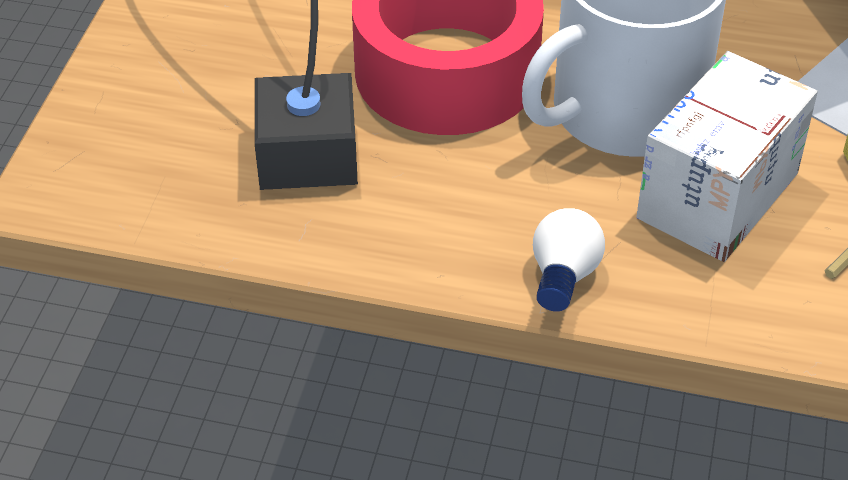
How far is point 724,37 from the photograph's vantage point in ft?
3.026

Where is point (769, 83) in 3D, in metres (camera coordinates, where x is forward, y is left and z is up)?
(0.805, -0.176, 0.080)

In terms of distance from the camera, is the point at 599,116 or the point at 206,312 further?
the point at 206,312

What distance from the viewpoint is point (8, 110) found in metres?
2.099

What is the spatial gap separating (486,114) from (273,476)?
3.034 feet

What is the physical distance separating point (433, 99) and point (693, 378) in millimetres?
206

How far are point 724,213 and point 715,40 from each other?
0.331 ft

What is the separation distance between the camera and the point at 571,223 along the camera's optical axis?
77.4cm

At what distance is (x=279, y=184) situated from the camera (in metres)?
0.835

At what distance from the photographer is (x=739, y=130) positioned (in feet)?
2.564

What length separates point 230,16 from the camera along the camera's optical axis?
93.7 cm

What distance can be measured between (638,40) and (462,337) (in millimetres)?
174

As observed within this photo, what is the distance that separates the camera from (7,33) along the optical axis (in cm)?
220.6

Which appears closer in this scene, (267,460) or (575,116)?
(575,116)

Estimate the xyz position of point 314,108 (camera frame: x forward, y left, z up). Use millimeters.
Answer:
(822, 57, 69)

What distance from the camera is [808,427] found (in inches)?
68.74

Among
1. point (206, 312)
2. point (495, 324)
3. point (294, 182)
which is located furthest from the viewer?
point (206, 312)

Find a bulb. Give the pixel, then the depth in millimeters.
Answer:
(565, 254), 769 millimeters

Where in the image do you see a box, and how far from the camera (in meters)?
(724,154), 0.770 meters
